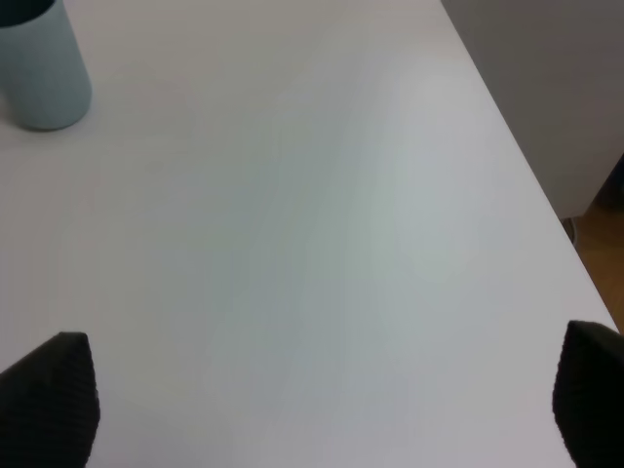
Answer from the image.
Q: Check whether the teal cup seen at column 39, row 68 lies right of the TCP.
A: No
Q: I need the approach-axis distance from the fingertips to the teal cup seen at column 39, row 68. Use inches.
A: 13.2 in
